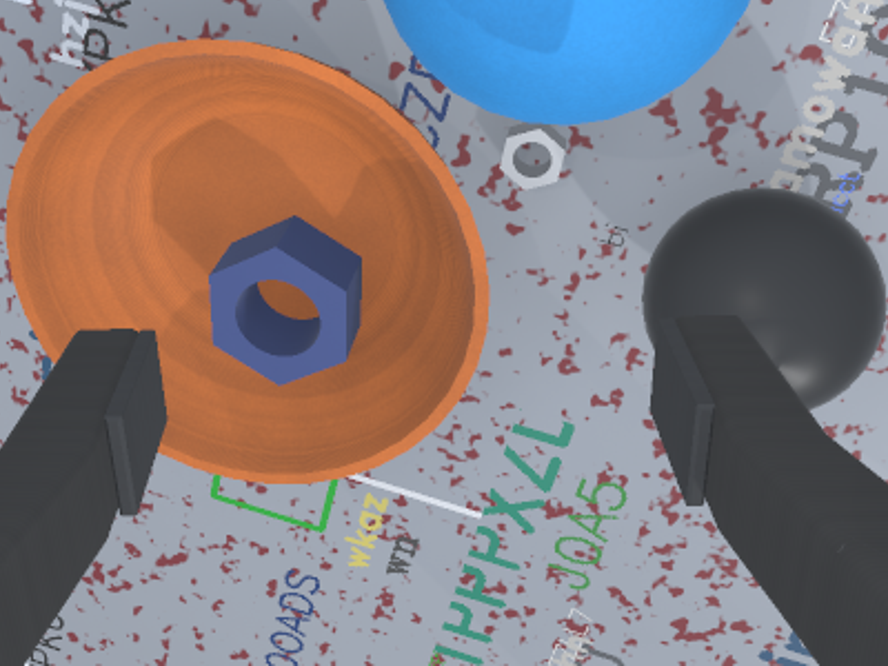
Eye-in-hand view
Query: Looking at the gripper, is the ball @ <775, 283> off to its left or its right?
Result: Right, I think.
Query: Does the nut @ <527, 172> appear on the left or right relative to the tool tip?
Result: Looks like right.
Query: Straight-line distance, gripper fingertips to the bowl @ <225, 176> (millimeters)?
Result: I estimate 115 mm.
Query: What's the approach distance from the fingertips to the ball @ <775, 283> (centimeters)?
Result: Approximately 5 cm.
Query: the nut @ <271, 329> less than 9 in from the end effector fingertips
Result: yes
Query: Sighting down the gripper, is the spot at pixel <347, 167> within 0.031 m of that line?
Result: yes
